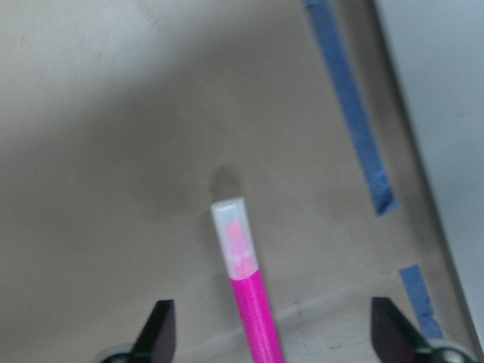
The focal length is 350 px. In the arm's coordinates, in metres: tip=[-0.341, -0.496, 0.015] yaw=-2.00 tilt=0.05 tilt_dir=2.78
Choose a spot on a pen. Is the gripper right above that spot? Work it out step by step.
Pen: pixel (246, 287)
Going straight down, the gripper lands at: (268, 287)
Gap right in the image ~ -0.012 m
Gap up in the image ~ 0.004 m
Image right, in the arm's axes = (cos(yaw), sin(yaw)) = (cos(-2.00), sin(-2.00)) = (-0.416, -0.909)
Image up, in the arm's axes = (-sin(yaw), cos(yaw)) = (0.909, -0.416)
Move = gap right * image right + gap up * image up = -0.012 * (-0.416, -0.909) + 0.004 * (0.909, -0.416) = (0.009, 0.009) m
Goal = tip + move = (-0.341, -0.496) + (0.009, 0.009) = (-0.332, -0.487) m
Distance to move = sqrt(0.009**2 + 0.009**2) = 0.013 m
Lined up (within 0.02 m)? 0.013 < 0.02, so yes
